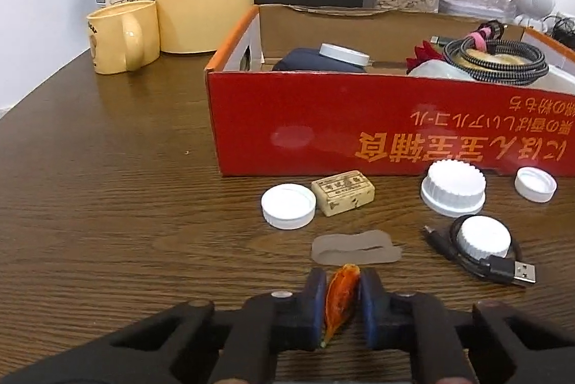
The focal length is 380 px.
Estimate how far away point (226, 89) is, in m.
0.200
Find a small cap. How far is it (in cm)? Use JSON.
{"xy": [538, 186], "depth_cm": 24.0}
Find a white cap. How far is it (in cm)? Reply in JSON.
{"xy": [453, 188], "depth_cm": 21.7}
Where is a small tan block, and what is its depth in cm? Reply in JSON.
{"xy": [339, 193], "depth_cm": 21.3}
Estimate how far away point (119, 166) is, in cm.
24.3
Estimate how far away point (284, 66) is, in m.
0.244
